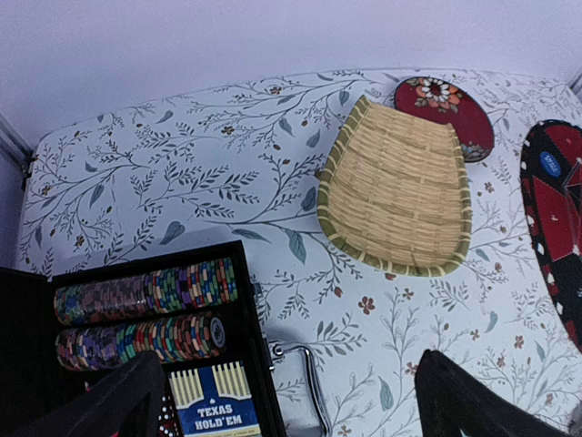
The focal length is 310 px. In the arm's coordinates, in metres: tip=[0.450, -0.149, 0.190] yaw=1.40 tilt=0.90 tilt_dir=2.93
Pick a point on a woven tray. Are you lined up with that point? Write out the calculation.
Woven tray: at (395, 198)
Spot straight below the gripper: (279, 361)
Error right in the image ≈ 0.126 m
Error up in the image ≈ 0.166 m
Image right, in the arm's axes = (cos(yaw), sin(yaw)) = (cos(1.40), sin(1.40)) = (0.170, 0.985)
Image up, in the arm's axes = (-sin(yaw), cos(yaw)) = (-0.985, 0.170)
Move = error right × image right + error up × image up = 0.126 × (0.170, 0.985) + 0.166 × (-0.985, 0.170) = (-0.142, 0.152) m
Goal = tip + move = (0.450, -0.149) + (-0.142, 0.152) = (0.308, 0.003) m
Distance to move = √((-0.142)² + 0.152²) = 0.208 m
Lined up (within 0.02 m)? 0.208 ≥ 0.02, so no
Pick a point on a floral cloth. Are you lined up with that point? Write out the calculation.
Floral cloth: at (183, 172)
Spot straight below the gripper: (279, 361)
Error right in the image ≈ -0.111 m
Error up in the image ≈ 0.199 m
Image right, in the arm's axes = (cos(yaw), sin(yaw)) = (cos(1.40), sin(1.40)) = (0.170, 0.985)
Image up, in the arm's axes = (-sin(yaw), cos(yaw)) = (-0.985, 0.170)
Move = error right × image right + error up × image up = -0.111 × (0.170, 0.985) + 0.199 × (-0.985, 0.170) = (-0.215, -0.076) m
Goal = tip + move = (0.450, -0.149) + (-0.215, -0.076) = (0.235, -0.225) m
Distance to move = √((-0.215)² + (-0.076)²) = 0.228 m
Lined up (within 0.02 m)? 0.228 ≥ 0.02, so no
